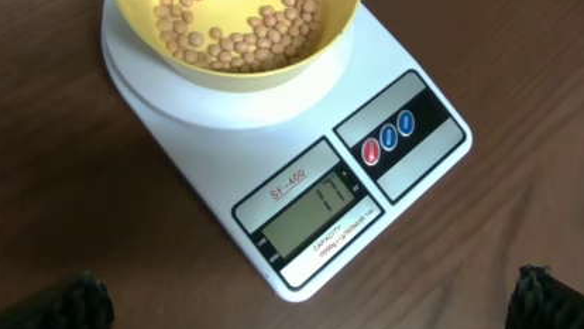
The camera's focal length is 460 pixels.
depth of the spot at pixel (432, 314)
In mm, please. -> Approximately 260mm.
What's the z-distance of the spot at pixel (494, 119) from the camera, in mm? -> Approximately 299mm.
How far into the scene is the spot at pixel (7, 226), counting from the camera, in mm? -> Approximately 250mm.
The spot at pixel (374, 110) and the spot at pixel (418, 276): distance, in mm? -> Approximately 99mm.
Tell me the distance between the camera and the spot at pixel (418, 276). In mm, please. -> Approximately 265mm.
Find the distance between the spot at pixel (374, 110) and the camera. In mm, please. -> Approximately 268mm.
In this picture, how far from the camera is the spot at pixel (158, 232), in mm? -> Approximately 257mm.
